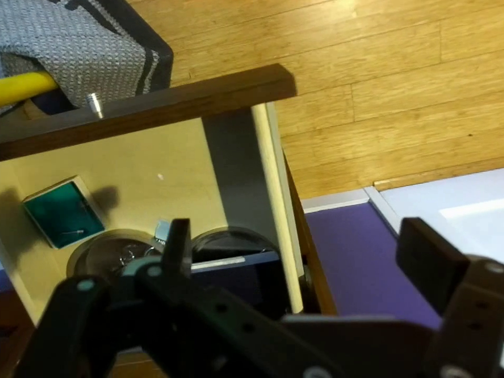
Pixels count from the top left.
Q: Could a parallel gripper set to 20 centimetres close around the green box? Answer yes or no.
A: Yes
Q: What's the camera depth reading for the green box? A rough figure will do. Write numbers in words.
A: Forty-five centimetres
